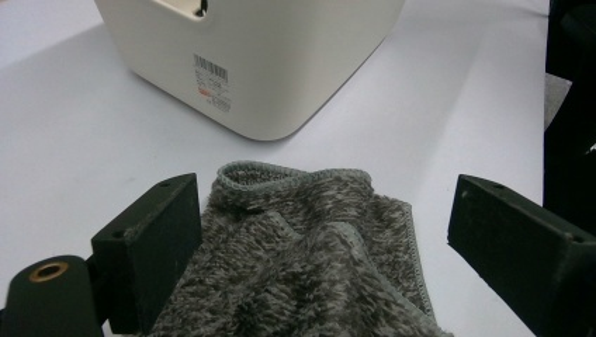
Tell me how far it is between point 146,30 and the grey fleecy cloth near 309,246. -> 16.6cm
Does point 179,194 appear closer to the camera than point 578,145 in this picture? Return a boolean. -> true
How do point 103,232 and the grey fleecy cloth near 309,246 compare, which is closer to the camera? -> point 103,232
